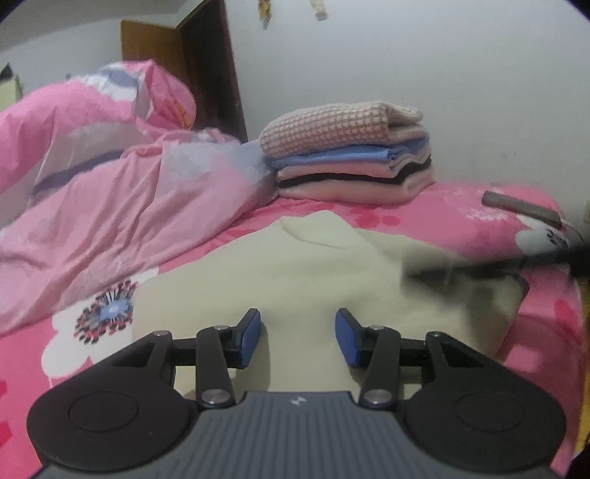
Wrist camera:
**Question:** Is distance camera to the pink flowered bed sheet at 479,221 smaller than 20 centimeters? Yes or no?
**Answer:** no

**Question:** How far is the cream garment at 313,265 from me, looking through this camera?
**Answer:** Depth: 19.3 centimeters.

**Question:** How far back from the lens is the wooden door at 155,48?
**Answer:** Roughly 172.3 centimeters from the viewpoint.

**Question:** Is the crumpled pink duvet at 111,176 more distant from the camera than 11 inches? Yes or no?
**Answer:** yes

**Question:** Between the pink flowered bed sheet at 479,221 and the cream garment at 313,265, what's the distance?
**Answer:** Roughly 29.8 centimeters in a straight line.

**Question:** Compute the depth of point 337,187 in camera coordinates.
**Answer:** About 50.7 centimeters.

